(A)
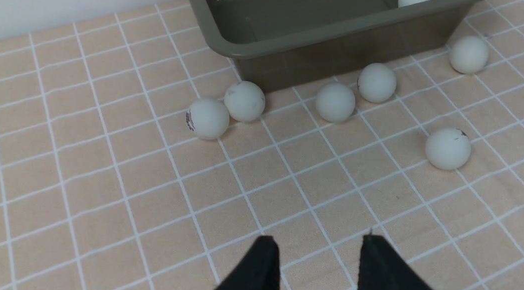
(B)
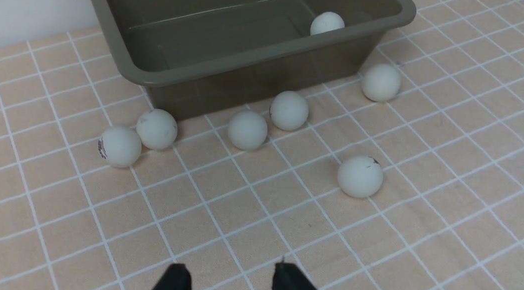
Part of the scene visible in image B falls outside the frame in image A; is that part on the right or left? Right.
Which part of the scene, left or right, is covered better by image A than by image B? Left.
